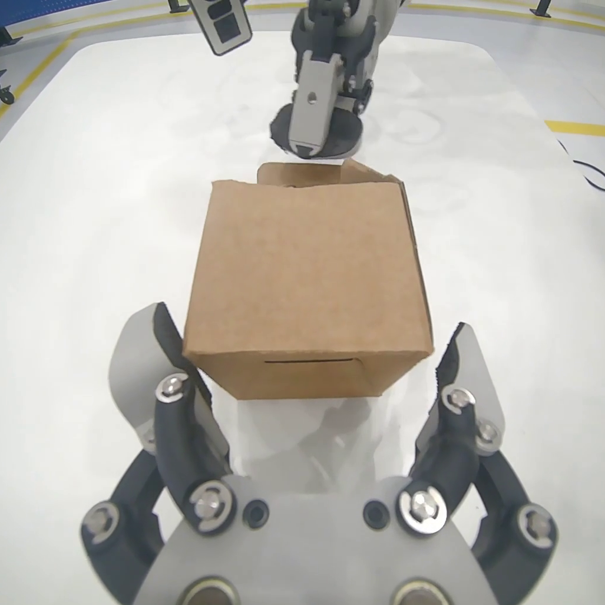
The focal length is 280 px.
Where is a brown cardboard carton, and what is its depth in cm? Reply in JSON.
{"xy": [309, 297], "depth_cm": 9.4}
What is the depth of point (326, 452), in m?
0.14
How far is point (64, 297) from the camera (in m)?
0.18
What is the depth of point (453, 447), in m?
0.07
